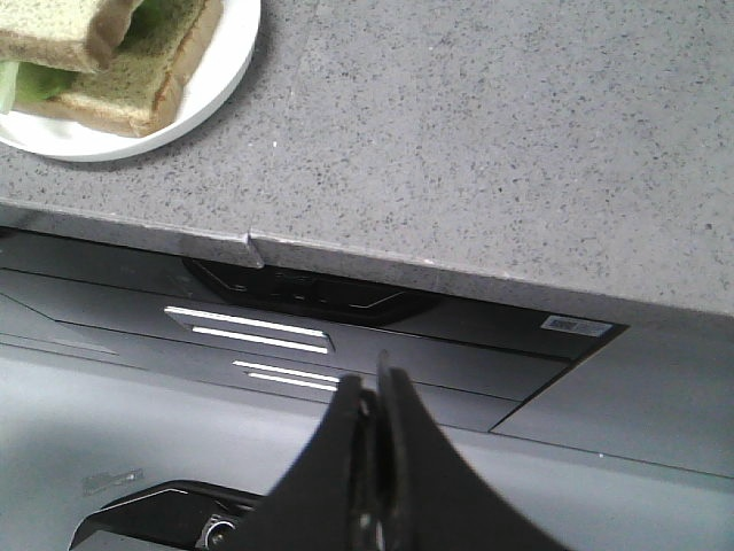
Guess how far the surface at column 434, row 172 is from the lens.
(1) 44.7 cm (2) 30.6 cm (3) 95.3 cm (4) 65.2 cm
(2)

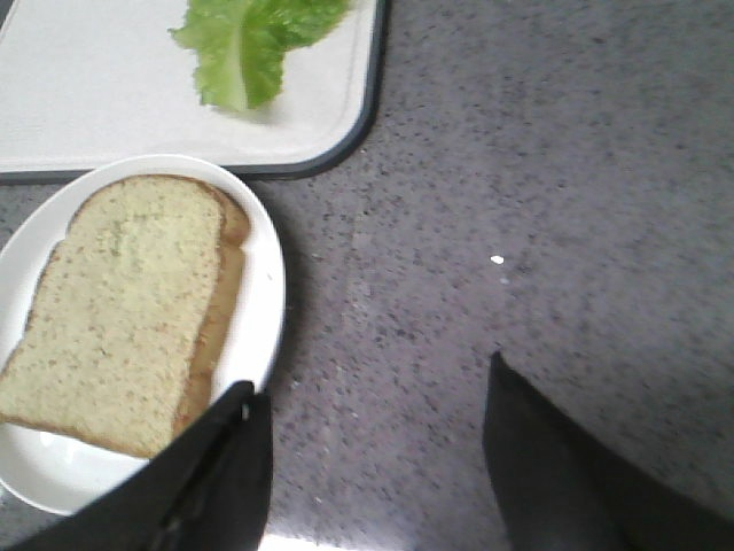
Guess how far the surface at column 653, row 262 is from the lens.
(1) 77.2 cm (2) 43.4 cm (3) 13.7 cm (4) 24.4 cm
(4)

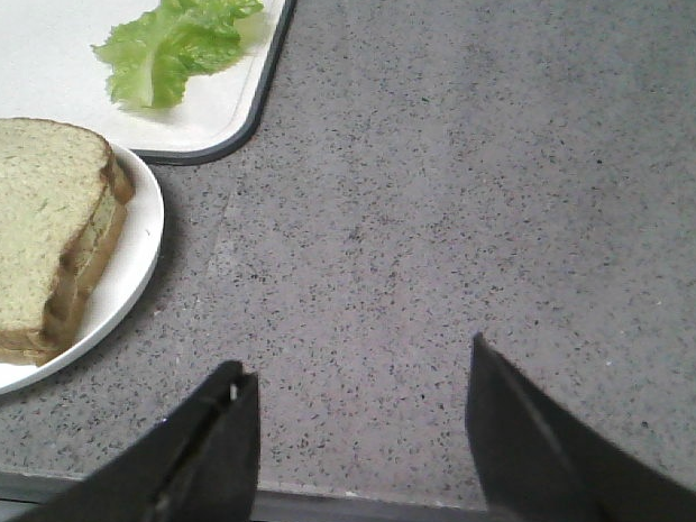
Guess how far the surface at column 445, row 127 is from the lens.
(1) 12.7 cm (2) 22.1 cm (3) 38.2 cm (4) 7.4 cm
(3)

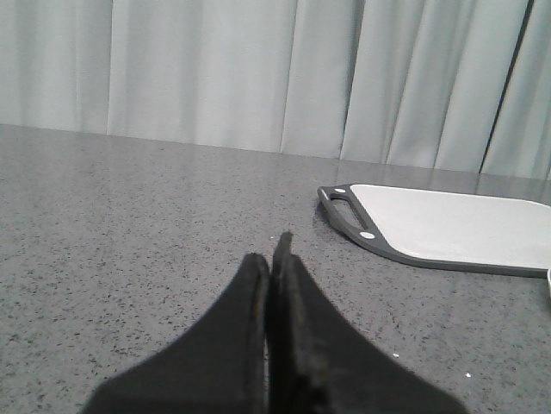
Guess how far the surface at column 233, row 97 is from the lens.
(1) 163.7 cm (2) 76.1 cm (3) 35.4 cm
(2)

